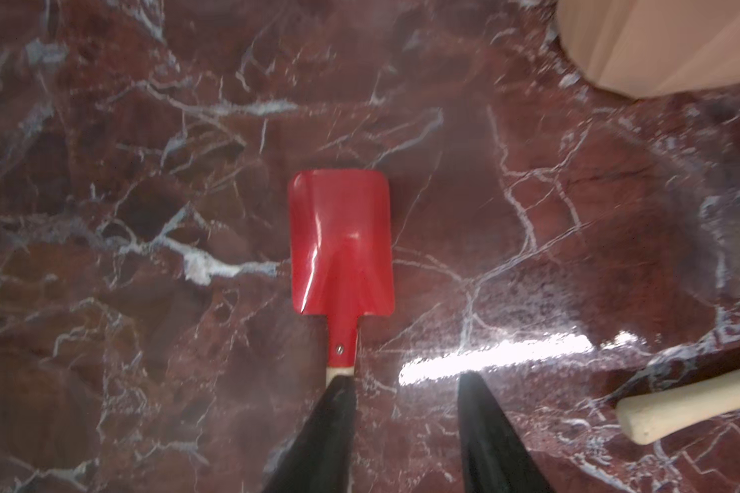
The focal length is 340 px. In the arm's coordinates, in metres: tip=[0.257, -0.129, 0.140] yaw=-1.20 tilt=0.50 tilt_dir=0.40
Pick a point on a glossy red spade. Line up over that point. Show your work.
Glossy red spade: pixel (341, 242)
Going straight down, the gripper lands at: (408, 284)
Error right in the picture ≈ -0.043 m
Error up in the picture ≈ 0.028 m
Picture right, in the arm's axes = (cos(yaw), sin(yaw)) = (cos(-1.20), sin(-1.20)) = (0.362, -0.932)
Picture up, in the arm's axes = (-sin(yaw), cos(yaw)) = (0.932, 0.362)
Move = error right · picture right + error up · picture up = -0.043 · (0.362, -0.932) + 0.028 · (0.932, 0.362) = (0.011, 0.050) m
Goal = tip + move = (0.257, -0.129) + (0.011, 0.050) = (0.268, -0.079) m
Length of the move = √(0.011² + 0.050²) = 0.051 m
Lined up before the move (within 0.02 m)? 0.051 ≥ 0.02, so no
